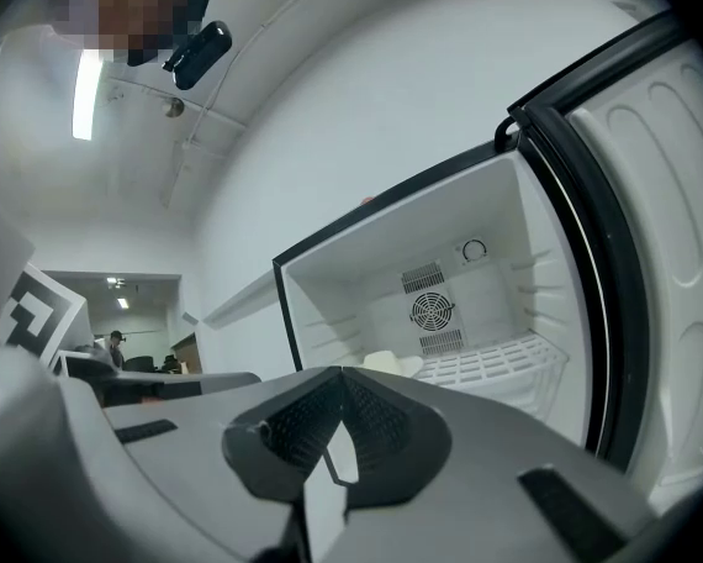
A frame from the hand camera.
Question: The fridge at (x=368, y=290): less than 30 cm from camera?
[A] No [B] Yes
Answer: A

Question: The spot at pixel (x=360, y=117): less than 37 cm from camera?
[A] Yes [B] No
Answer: B

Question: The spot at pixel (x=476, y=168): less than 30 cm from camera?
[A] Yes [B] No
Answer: A

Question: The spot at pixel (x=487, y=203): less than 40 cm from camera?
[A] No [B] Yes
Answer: B

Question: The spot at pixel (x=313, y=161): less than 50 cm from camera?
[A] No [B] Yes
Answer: A

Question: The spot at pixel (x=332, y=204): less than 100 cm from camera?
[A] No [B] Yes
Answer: B

